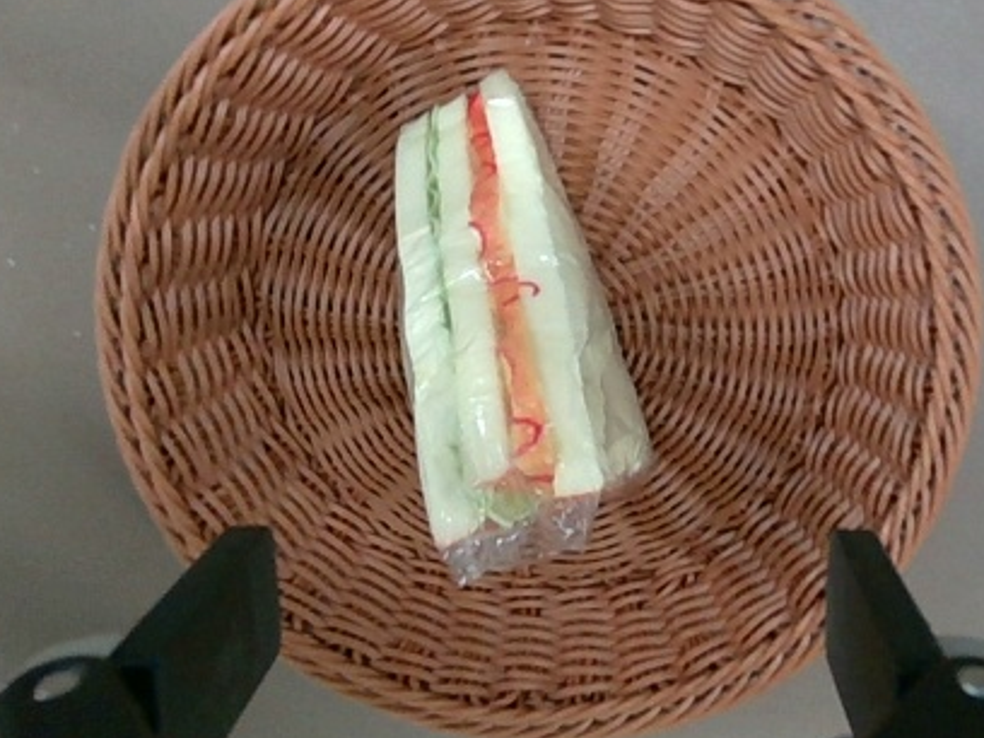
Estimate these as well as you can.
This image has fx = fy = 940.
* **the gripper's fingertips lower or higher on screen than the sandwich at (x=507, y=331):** lower
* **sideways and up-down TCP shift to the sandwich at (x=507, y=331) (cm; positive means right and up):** (-2.1, 1.2)
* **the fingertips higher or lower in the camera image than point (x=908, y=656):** higher
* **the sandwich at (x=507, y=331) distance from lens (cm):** 25.9
